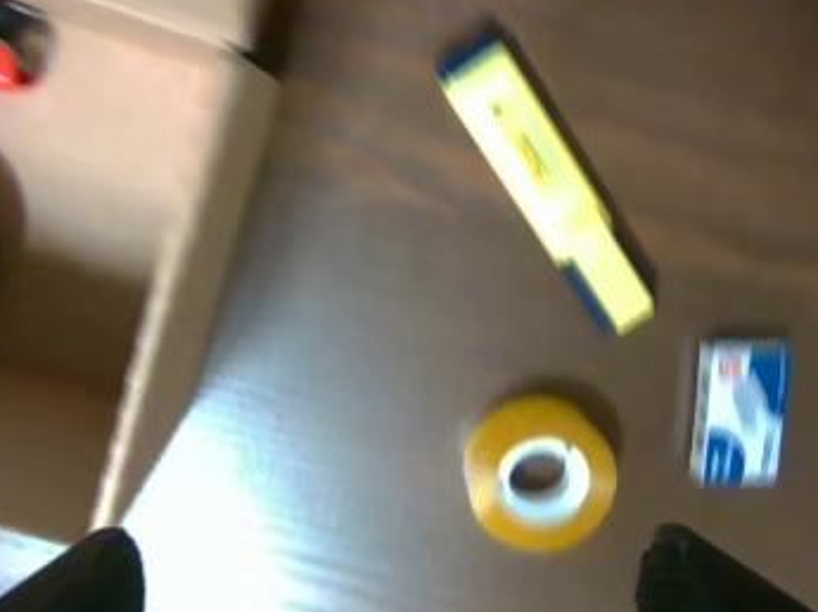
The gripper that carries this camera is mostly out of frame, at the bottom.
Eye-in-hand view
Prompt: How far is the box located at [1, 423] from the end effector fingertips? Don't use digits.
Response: eight inches

